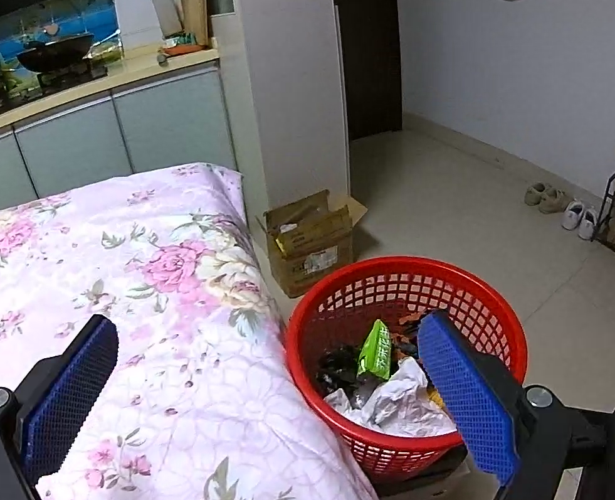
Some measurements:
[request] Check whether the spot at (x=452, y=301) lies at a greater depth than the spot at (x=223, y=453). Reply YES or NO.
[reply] YES
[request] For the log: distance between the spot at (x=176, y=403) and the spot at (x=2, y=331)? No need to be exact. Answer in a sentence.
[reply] The distance is about 23 cm.
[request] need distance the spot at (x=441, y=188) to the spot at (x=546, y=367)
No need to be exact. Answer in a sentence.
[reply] My estimate is 109 cm.
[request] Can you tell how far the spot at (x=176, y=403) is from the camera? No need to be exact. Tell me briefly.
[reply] Somewhere near 25 cm.
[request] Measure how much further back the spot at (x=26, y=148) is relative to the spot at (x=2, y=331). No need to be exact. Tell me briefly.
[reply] About 69 cm.
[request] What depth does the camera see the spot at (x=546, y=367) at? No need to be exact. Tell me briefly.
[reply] Roughly 95 cm from the viewpoint.
